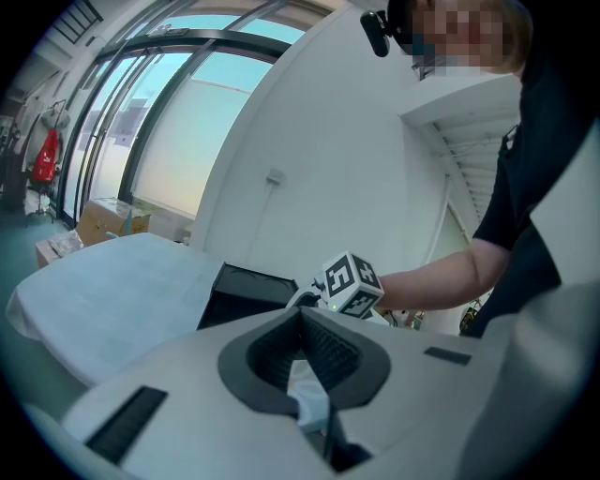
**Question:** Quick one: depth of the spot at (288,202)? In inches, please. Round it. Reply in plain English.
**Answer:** The range from the camera to the spot at (288,202) is 35 in.

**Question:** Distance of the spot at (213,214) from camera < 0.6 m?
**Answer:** No.

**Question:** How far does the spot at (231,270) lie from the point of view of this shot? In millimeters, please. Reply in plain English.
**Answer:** The spot at (231,270) is at a depth of 401 mm.

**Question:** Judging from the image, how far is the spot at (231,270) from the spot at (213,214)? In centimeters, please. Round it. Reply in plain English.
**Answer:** The segment joining the spot at (231,270) and the spot at (213,214) has a length of 57 cm.

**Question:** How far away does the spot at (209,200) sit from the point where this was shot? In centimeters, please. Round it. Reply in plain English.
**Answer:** The spot at (209,200) lies at roughly 75 cm from the camera.

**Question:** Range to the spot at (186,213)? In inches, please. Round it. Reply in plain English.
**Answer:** Seen from the camera, the spot at (186,213) lies at a depth of 40 in.

